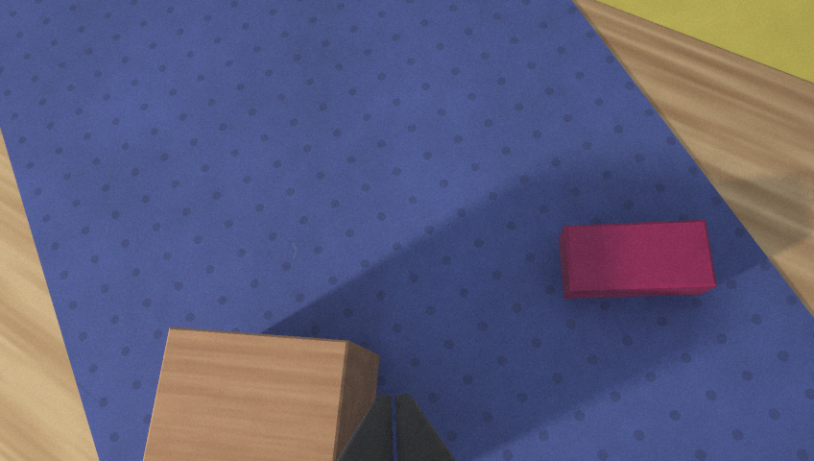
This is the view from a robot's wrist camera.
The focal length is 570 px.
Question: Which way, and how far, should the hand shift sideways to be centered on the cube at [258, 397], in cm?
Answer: 3.5 centimeters to the left

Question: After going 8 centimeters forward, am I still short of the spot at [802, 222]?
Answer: no

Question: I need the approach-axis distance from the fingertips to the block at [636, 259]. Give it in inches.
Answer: 1.9 inches

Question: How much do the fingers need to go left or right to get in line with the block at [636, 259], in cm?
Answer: 7.9 centimeters to the right

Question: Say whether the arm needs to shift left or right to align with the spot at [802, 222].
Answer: right

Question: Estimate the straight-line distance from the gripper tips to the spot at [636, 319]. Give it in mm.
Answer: 99 millimeters

